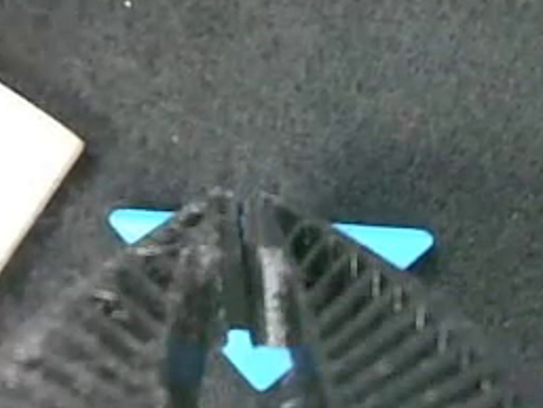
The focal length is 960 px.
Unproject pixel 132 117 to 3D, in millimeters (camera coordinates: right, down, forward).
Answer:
(-22, -13, 149)

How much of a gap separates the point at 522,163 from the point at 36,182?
0.076m

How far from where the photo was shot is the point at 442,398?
0.095 meters

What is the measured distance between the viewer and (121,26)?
0.483 feet

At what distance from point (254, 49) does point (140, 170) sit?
2.6cm

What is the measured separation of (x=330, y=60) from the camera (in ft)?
0.488

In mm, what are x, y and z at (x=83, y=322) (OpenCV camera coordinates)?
(-20, 13, 106)

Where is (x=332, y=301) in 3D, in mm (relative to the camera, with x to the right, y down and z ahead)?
(7, 11, 112)

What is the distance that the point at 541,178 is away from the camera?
15.2cm

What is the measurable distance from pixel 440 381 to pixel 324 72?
0.065 meters

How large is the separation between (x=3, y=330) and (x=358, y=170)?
0.060 metres

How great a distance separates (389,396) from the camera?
96 millimetres

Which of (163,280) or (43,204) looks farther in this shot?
(43,204)

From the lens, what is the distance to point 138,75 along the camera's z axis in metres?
0.148

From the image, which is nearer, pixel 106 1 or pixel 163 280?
pixel 163 280

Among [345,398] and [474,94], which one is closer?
[345,398]

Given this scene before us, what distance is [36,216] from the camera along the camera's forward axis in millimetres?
150

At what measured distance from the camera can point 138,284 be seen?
0.369 ft

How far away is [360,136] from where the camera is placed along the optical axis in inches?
5.92
